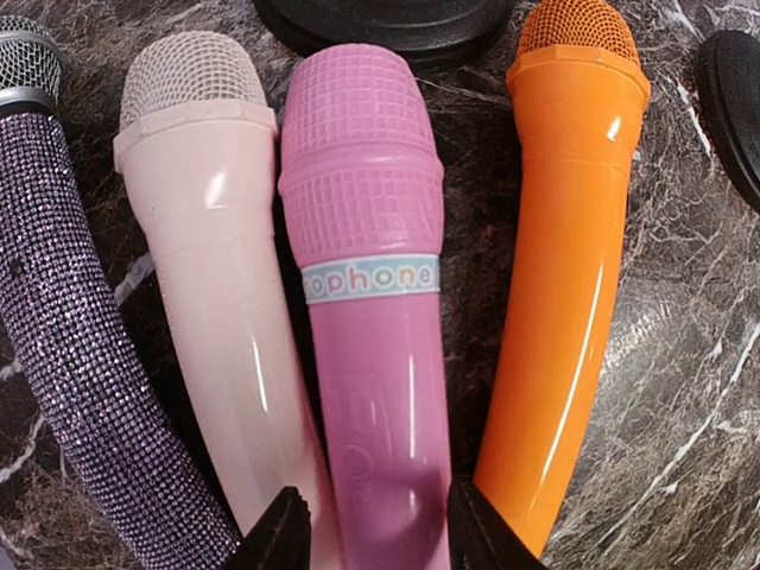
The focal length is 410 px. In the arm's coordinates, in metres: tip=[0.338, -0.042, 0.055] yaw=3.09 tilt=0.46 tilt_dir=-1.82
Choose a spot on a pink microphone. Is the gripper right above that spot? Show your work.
Pink microphone: pixel (362, 171)
Where the gripper would land: (380, 502)
Offset right in the picture ≈ -0.003 m
Offset up in the picture ≈ 0.080 m
Picture right, in the arm's axes = (cos(yaw), sin(yaw)) = (cos(3.09), sin(3.09)) = (-0.999, 0.052)
Picture up, in the arm's axes = (-sin(yaw), cos(yaw)) = (-0.052, -0.999)
Move = offset right · picture right + offset up · picture up = -0.003 · (-0.999, 0.052) + 0.080 · (-0.052, -0.999) = (-0.001, -0.080) m
Target = tip + move = (0.338, -0.042) + (-0.001, -0.080) = (0.337, -0.122) m
Distance to move = √((-0.001)² + (-0.080)²) = 0.080 m
Lined up (within 0.02 m)? 0.080 ≥ 0.02, so no
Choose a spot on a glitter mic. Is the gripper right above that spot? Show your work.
Glitter mic: pixel (75, 350)
Where the gripper would land: (380, 502)
Offset right in the picture ≈ -0.082 m
Offset up in the picture ≈ 0.038 m
Picture right, in the arm's axes = (cos(yaw), sin(yaw)) = (cos(3.09), sin(3.09)) = (-0.999, 0.052)
Picture up, in the arm's axes = (-sin(yaw), cos(yaw)) = (-0.052, -0.999)
Move = offset right · picture right + offset up · picture up = -0.082 · (-0.999, 0.052) + 0.038 · (-0.052, -0.999) = (0.080, -0.042) m
Target = tip + move = (0.338, -0.042) + (0.080, -0.042) = (0.418, -0.084) m
Distance to move = √(0.080² + (-0.042)²) = 0.090 m
Lined up (within 0.02 m)? 0.090 ≥ 0.02, so no
